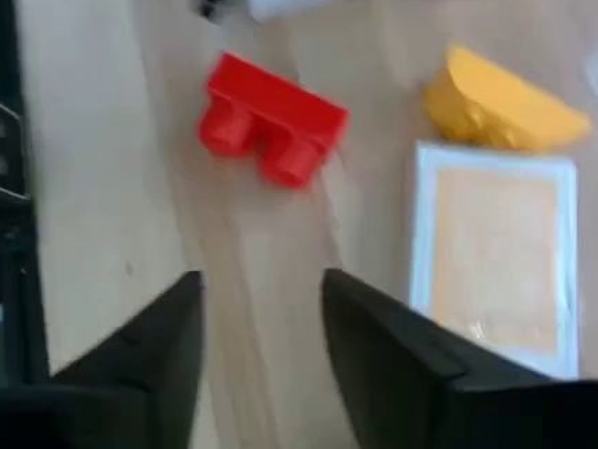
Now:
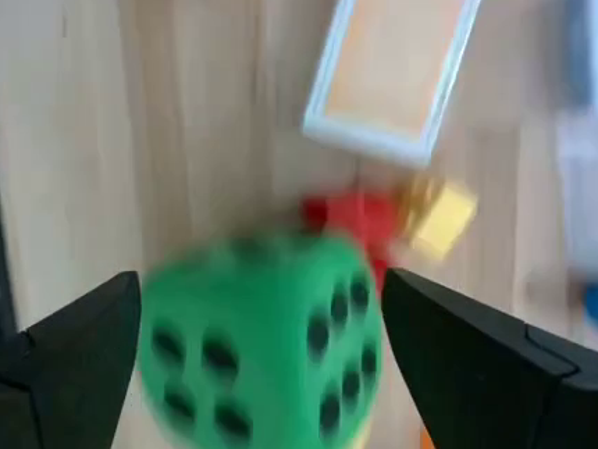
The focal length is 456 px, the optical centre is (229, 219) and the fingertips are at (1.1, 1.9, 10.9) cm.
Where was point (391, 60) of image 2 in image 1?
[495, 273]
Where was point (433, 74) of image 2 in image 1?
[549, 285]
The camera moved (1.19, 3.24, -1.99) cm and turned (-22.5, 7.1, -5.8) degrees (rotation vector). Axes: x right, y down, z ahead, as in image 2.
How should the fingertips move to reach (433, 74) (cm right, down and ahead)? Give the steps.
Match in image 1: (549, 285)
Lens distortion: small
Corrected for the turn = (549, 285) rotated by (22.5, -7.1, 5.8) degrees = (474, 133)
Shift in y = 133 − 74 = 59 px
Pixels from centre = 133 − 219 = -86 px
Depth = (focal length × move down − pixels from centre × move ahead) ÷ shift = (456 × 3.24 − (-86) × (-1.99)) ÷ 59 = (1477.44 − 171.14) ÷ 59 = 1306.3 ÷ 59 = 22.1 cm
Right of the camera = (x − centre x) × depth ÷ focal length = (433 − 229) × 22.1 ÷ 456 = 9.9 cm
Down from the camera = (y − centre y) × depth ÷ focal length = (74 − 219) × 22.1 ÷ 456 = -7.0 cm
From the fingertips = (right, down, depth) − fingertips = (9.9, -7.0, 22.1) − (1.1, 1.9, 10.9) = (8.8, -8.9, 11.2) cm
Between the fingers? no
